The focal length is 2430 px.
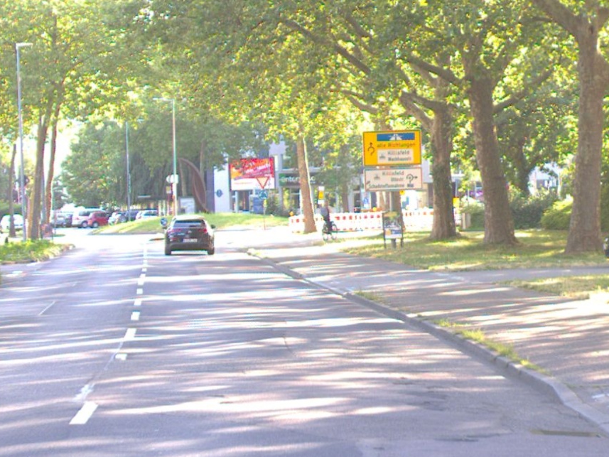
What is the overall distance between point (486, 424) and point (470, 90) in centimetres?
5534

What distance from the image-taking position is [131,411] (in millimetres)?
19763

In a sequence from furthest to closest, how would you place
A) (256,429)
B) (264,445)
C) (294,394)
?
(294,394) > (256,429) > (264,445)

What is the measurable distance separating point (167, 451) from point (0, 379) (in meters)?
8.40

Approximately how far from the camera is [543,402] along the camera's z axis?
21.5 metres

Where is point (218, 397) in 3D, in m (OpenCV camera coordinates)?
(-0.75, 1.47, 21.32)

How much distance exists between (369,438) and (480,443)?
829 mm

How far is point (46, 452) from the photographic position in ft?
53.9

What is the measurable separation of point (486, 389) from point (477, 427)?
4815 millimetres

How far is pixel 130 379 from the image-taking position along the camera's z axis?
78.5 ft

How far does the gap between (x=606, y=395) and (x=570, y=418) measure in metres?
1.13

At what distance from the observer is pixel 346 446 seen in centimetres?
1680

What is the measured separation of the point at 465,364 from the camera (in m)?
26.5

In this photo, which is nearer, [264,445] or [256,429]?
[264,445]

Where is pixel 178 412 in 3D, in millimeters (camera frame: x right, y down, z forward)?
(-1013, 1477, 19732)

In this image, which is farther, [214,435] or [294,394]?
[294,394]

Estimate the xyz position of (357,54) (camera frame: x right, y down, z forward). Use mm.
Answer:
(1605, -5220, 73306)

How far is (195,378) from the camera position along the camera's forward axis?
23.9 metres

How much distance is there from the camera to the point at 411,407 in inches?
794

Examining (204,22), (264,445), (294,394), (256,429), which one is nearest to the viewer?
(264,445)

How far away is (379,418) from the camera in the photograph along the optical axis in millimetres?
18845

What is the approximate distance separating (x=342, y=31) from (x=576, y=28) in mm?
14121
